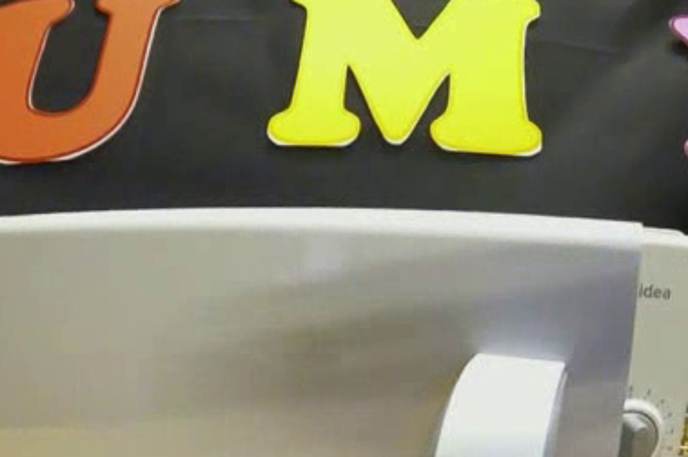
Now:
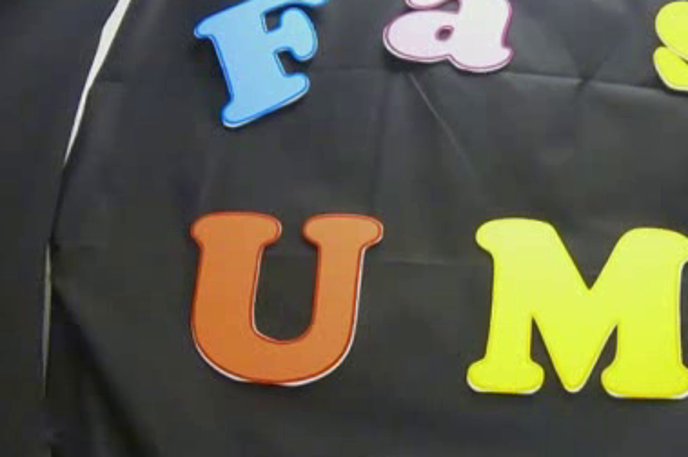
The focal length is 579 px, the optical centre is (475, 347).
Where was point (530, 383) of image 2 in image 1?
[343, 134]
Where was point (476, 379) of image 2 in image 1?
[278, 132]
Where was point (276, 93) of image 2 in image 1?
out of view
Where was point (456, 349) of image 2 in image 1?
[256, 103]
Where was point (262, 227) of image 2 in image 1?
[53, 7]
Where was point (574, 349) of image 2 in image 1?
[397, 98]
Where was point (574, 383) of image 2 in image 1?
[397, 134]
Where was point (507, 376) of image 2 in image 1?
[315, 127]
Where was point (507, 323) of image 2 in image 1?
[317, 72]
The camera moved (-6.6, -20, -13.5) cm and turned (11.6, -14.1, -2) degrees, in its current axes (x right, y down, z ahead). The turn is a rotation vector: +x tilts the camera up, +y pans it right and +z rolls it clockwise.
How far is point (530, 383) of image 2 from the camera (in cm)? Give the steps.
Match in image 1: (343, 134)
Lens distortion: too large to triangulate
Depth by eye ≈ 82.8 cm
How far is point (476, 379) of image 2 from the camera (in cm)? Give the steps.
Match in image 1: (278, 132)
Lens distortion: too large to triangulate
Depth by eye ≈ 82.9 cm
